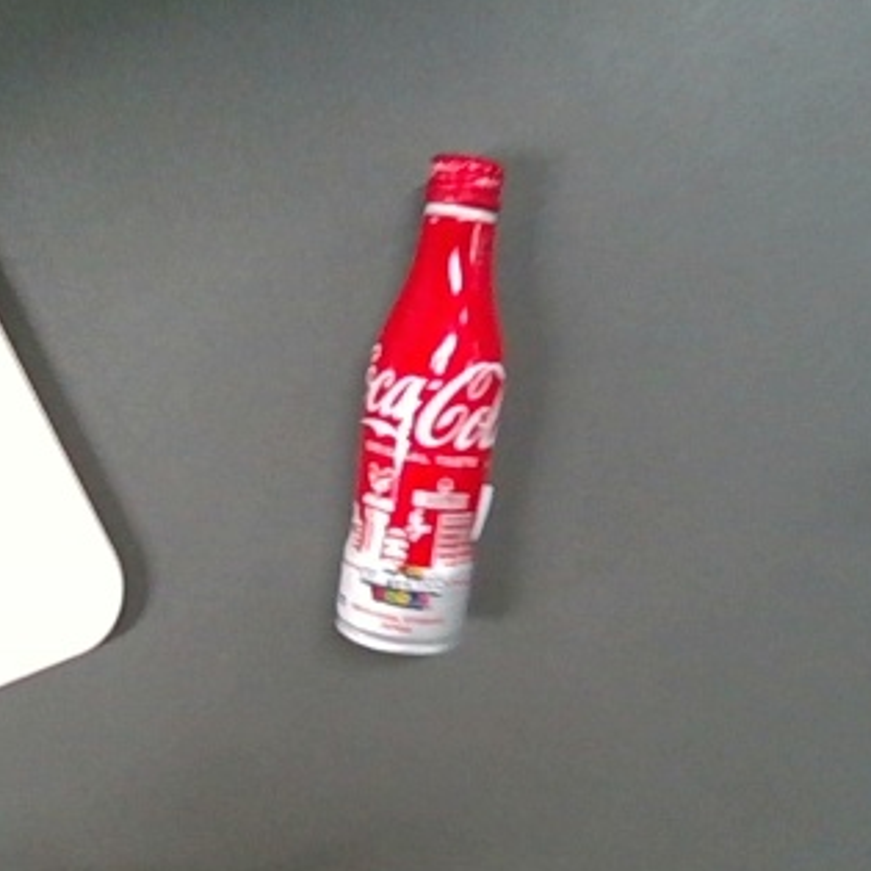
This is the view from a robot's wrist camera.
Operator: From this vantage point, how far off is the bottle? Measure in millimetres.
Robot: 379 mm
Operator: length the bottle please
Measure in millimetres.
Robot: 183 mm
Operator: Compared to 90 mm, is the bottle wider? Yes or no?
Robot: no
